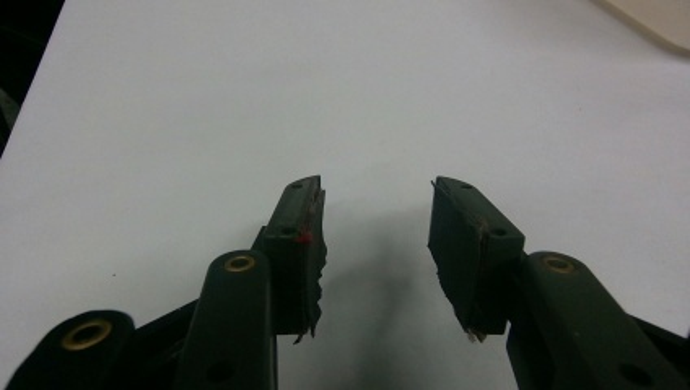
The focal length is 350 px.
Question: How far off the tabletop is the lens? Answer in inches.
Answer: 4.5 in

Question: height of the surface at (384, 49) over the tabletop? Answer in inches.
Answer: 0.0 in

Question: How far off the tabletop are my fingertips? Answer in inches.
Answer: 0.8 in

